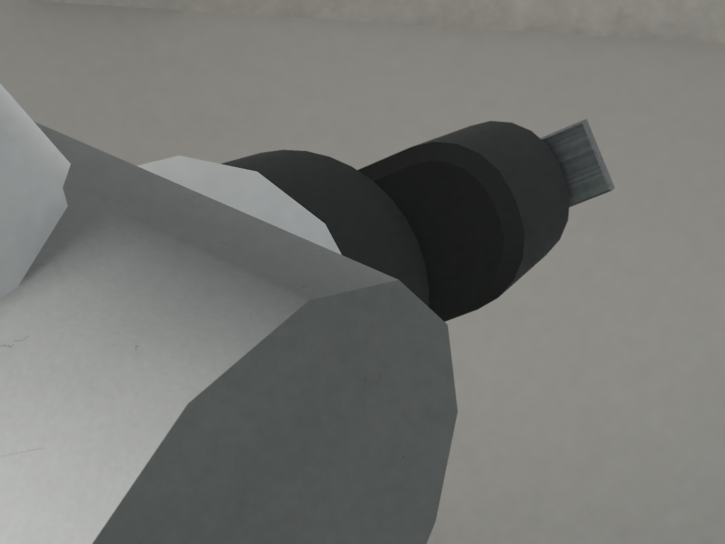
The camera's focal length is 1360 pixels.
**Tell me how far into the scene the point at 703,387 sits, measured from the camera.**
Approx. 220.2 cm.

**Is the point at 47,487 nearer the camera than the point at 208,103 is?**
Yep.

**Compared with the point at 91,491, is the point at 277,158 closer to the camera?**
Nope.

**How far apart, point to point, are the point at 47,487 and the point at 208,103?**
Approx. 279.4 cm.

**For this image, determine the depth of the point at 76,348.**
Approx. 15.2 cm.

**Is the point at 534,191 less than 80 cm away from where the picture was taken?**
Yep.

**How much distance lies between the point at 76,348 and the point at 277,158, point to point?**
Approx. 14.8 cm.

